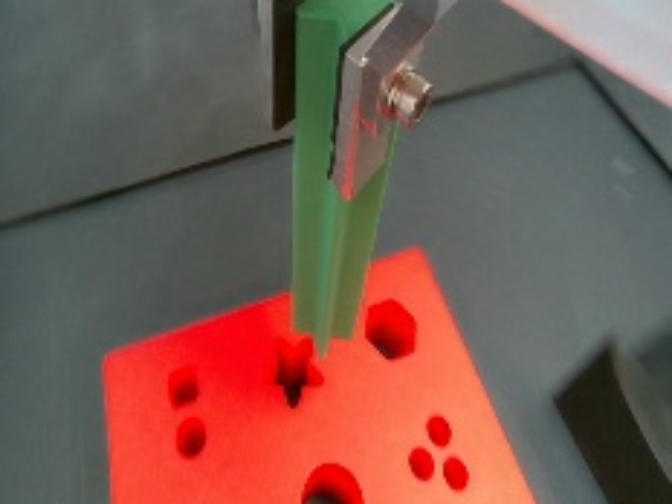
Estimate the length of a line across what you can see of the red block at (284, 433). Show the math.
True span ≈ 23.3 cm
Opposite edges: (111, 443), (496, 422)
Apparent span = √((496 - 111)² + (443 - 422)²) = 386 px
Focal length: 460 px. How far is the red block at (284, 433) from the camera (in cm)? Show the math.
Depth = focal length × true span / apparent span = 460 × 23.3 / 386 = 27.8 cm
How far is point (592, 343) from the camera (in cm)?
36.3
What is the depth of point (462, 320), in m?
0.37
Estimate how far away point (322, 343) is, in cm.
21.2
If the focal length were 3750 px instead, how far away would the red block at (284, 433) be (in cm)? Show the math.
Depth = focal length × true span / apparent span = 3750 × 23.3 / 386 = 226.4 cm
